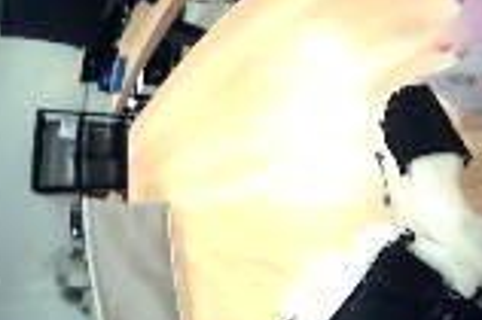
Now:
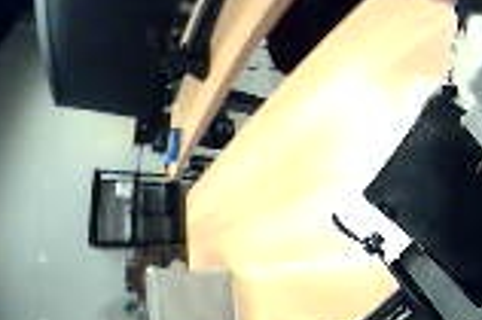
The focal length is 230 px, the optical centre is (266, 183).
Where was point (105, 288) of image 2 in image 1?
[51, 236]
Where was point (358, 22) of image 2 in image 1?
out of view
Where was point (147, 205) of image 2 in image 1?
[92, 147]
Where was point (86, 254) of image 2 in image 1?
[31, 201]
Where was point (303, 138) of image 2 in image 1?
[245, 60]
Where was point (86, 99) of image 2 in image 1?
[33, 27]
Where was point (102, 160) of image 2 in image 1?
[46, 98]
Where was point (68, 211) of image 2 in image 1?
[11, 156]
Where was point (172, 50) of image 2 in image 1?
out of view
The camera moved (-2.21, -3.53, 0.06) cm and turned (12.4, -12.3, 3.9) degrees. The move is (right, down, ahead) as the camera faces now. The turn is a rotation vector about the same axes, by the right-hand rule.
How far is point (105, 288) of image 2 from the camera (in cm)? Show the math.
Match in image 1: (51, 236)
Lens distortion: too large to triangulate
Depth ~ 207.9 cm
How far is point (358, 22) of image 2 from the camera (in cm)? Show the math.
Match in image 1: out of view, so can't triangulate
Depth ~ 22.1 cm
